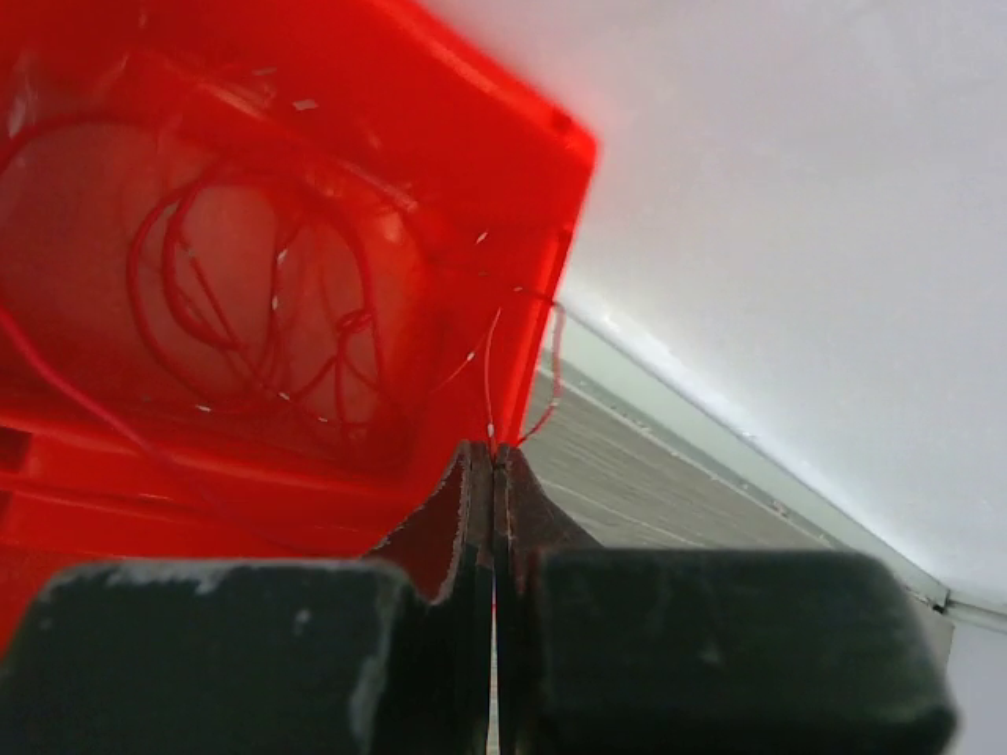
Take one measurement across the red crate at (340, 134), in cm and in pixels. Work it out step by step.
True span ≈ 14.9 cm
Edge pixels: (13, 318), (546, 318)
Apparent span = 546 - 13 = 533 px
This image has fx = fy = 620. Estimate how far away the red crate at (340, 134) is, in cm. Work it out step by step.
Depth = focal length × true span / apparent span = 620 × 14.9 / 533 = 17.3 cm
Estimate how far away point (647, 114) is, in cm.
16.0
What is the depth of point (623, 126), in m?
0.168
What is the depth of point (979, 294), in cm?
18.2
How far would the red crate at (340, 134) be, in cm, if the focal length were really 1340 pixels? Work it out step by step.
Depth = focal length × true span / apparent span = 1340 × 14.9 / 533 = 37.5 cm
